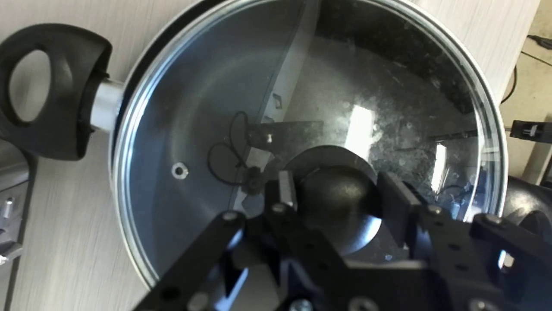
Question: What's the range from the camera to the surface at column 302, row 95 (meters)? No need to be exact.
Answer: 0.20 m

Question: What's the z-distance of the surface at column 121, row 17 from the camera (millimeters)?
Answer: 281 mm

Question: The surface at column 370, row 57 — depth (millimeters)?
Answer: 201 mm

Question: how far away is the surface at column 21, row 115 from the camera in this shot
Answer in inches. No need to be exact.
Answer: 11 in

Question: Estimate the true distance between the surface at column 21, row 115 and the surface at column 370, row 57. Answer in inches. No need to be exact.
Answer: 12 in

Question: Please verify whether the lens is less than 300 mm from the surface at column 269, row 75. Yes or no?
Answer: yes

